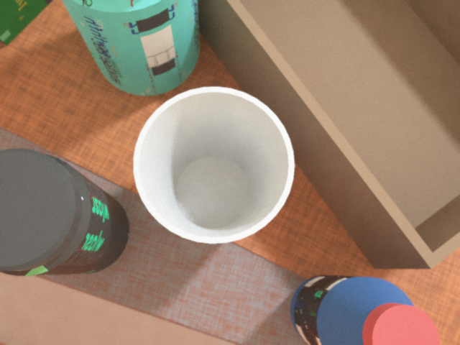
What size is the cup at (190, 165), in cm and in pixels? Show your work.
Actual span ≈ 8.8 cm
Opposite edges: (134, 165), (293, 165)
Apparent span = 293 - 134 = 159 px
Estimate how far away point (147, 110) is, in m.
0.359
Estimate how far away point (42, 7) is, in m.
0.370
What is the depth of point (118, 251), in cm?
31.6
